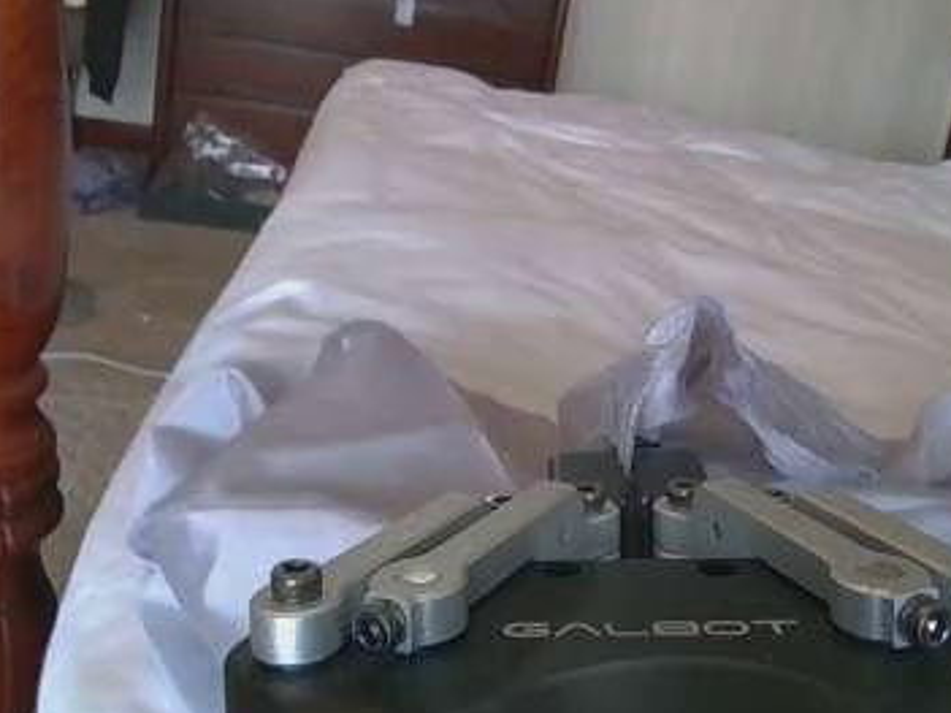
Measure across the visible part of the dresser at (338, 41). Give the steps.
Actual size ≈ 115.6 cm
Opposite edges: (163, 20), (555, 69)
Apparent size = sqrt((555 - 163)^2 + (69 - 20)^2) = 395 px
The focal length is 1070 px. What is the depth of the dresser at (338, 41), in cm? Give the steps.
Depth = focal length * actual size / apparent size = 1070 * 115.6 / 395 = 313.1 cm
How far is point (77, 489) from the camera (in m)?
1.543
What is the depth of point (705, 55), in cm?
381.6
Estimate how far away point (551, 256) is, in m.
0.791
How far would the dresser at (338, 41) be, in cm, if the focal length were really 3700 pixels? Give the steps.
Depth = focal length * actual size / apparent size = 3700 * 115.6 / 395 = 1082.8 cm
